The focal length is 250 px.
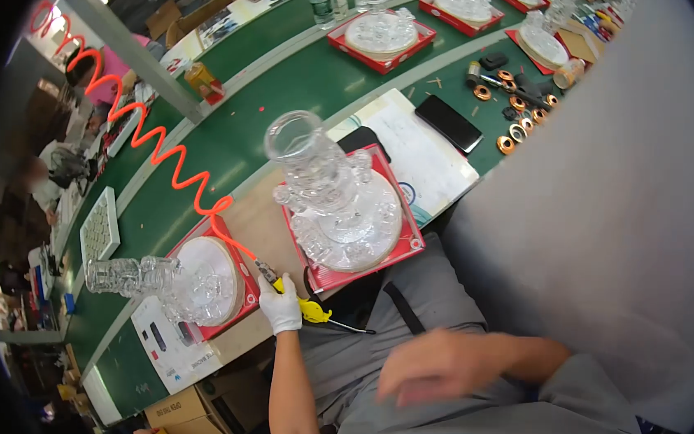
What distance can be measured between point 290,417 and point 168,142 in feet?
2.776

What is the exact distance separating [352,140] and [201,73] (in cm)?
47.6

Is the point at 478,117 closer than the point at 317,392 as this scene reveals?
No

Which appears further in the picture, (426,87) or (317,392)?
(426,87)

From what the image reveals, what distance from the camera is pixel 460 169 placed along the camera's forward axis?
51.8 centimetres

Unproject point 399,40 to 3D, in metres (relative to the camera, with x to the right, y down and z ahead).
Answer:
(0.138, -0.490, 0.570)

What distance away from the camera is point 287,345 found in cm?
43.0

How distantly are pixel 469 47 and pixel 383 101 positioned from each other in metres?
0.376

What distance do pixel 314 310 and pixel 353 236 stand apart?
172mm

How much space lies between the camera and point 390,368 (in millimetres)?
206

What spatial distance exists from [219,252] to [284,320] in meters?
0.214

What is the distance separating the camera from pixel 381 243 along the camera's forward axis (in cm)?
46.9

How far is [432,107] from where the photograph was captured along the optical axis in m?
0.554

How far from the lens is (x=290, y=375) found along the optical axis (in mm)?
375

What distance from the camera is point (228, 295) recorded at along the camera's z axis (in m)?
0.487

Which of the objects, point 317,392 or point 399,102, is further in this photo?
point 399,102

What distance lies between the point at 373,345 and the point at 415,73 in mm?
663

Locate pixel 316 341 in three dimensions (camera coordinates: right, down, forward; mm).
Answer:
(-76, 298, 558)

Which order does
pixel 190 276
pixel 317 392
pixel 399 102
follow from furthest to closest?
pixel 399 102
pixel 190 276
pixel 317 392

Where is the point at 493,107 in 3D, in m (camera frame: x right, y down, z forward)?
(0.380, -0.289, 0.541)

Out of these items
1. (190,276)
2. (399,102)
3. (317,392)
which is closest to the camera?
(317,392)

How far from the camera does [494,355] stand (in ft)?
0.634

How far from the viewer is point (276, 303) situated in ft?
1.516
